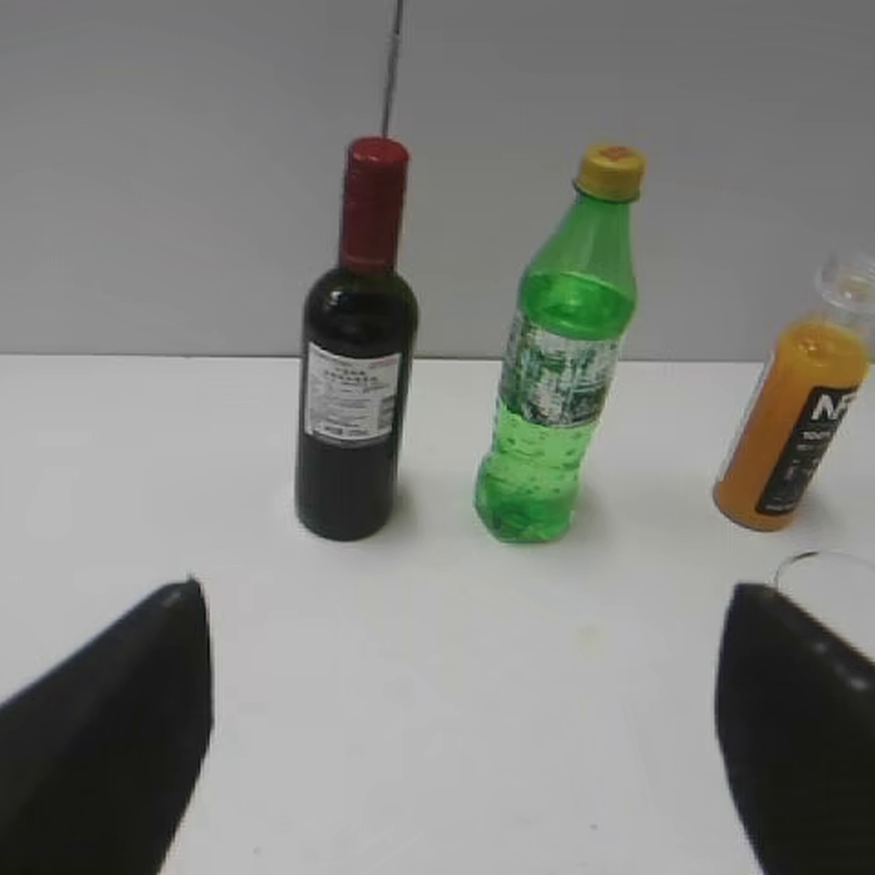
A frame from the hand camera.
What's the horizontal offset of the NFC orange juice bottle at (817,369) from the tool tip in this view? Answer in cm.
20.1 cm to the right.
Tell me which way, left or right, the TCP should go for the green bottle at (578,287).
Right.
How far forward of the tool tip is the NFC orange juice bottle at (817,369), along the tool axis? Answer in cm.
Roughly 37.1 cm.
Along the approach direction, how far must the gripper still advance to reach the green bottle at (578,287)? Answer in cm.
Roughly 33.2 cm.
